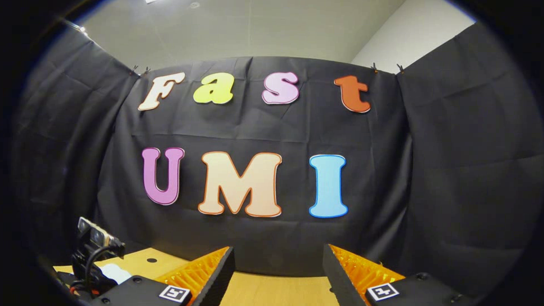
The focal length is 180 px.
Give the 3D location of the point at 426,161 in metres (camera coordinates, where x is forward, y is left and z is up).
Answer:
(0.683, -0.808, -0.023)

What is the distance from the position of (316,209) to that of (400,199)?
48.4cm

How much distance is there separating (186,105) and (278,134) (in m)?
0.588

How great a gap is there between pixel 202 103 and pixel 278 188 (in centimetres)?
68.9

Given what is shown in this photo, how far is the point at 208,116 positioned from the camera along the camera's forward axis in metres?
0.925

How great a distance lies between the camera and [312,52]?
7.593ft

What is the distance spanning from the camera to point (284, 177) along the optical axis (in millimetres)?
818

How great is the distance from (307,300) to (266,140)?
0.849 metres

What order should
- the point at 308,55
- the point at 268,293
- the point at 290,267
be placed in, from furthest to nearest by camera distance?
the point at 308,55 > the point at 290,267 > the point at 268,293

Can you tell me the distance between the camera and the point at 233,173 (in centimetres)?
81.6

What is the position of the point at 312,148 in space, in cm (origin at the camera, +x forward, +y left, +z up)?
(85.9, -19.9, 2.8)

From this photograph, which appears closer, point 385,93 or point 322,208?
point 322,208

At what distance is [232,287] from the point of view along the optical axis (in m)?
0.550

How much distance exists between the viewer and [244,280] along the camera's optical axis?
0.631 meters

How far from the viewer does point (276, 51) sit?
2356mm

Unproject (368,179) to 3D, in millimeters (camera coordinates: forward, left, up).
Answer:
(789, -480, -141)

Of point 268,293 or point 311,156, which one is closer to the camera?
point 268,293

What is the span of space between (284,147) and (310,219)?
410 mm

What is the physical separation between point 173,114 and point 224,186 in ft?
1.907

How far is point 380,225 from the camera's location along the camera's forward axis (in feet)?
2.426

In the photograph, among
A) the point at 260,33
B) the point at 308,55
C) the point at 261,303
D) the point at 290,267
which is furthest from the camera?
the point at 308,55

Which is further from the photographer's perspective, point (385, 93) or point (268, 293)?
point (385, 93)

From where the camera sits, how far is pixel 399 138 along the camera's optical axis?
0.837 m
